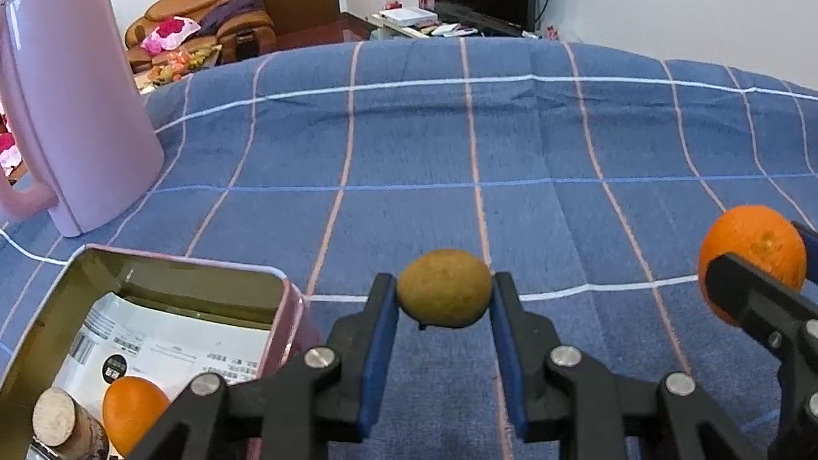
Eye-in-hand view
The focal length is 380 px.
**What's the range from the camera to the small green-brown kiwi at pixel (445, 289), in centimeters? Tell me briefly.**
The small green-brown kiwi at pixel (445, 289) sits 10.6 cm from the camera.

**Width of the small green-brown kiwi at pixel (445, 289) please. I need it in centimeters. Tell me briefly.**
The width of the small green-brown kiwi at pixel (445, 289) is 2.8 cm.

